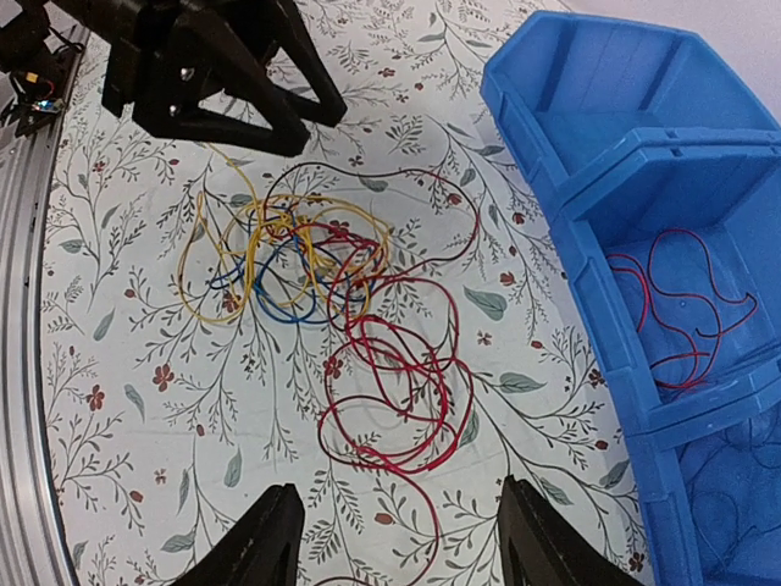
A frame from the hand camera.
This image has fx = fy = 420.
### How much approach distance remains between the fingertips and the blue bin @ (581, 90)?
Approximately 32.6 cm

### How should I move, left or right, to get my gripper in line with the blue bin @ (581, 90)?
Right

